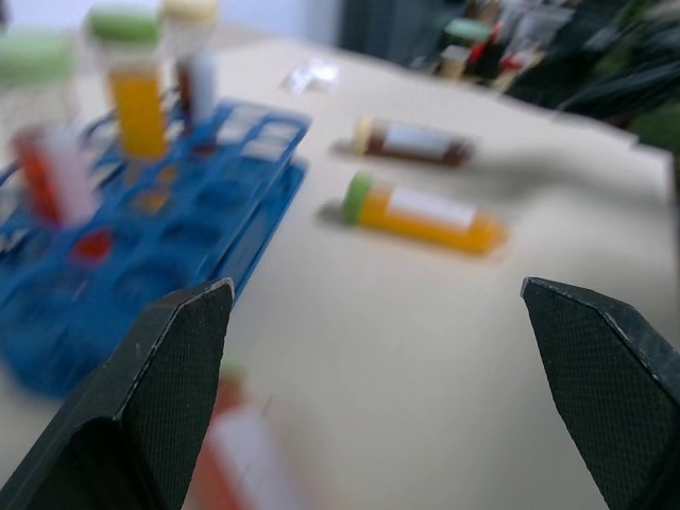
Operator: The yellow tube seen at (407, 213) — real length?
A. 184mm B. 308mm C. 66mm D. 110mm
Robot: D
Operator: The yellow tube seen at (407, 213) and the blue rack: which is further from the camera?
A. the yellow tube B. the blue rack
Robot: A
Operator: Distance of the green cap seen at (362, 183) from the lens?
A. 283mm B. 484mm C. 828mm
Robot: A
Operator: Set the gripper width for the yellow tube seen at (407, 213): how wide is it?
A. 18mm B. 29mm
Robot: B
